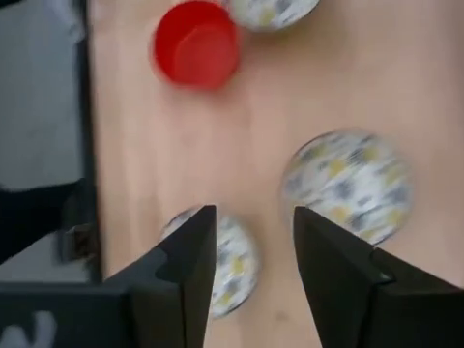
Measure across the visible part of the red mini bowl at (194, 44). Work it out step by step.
True size ≈ 11.5 cm
Opposite edges: (154, 44), (237, 44)
Size in pixels = 237 - 154 = 83 px
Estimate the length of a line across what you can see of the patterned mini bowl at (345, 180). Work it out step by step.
True size ≈ 12.2 cm
Opposite edges: (287, 168), (410, 198)
Size in pixels = sqrt((410 - 287)^2 + (198 - 168)^2) = 127 px
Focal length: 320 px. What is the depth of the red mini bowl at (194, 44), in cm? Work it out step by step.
Distance from the camera = focal length * true size / size in pixels = 320 * 11.5 / 83 = 44.3 cm
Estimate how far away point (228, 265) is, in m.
0.393
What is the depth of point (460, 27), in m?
0.358
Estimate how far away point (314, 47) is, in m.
0.403
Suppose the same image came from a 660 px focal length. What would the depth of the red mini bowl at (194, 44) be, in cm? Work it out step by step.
Distance from the camera = focal length * true size / size in pixels = 660 * 11.5 / 83 = 91.4 cm
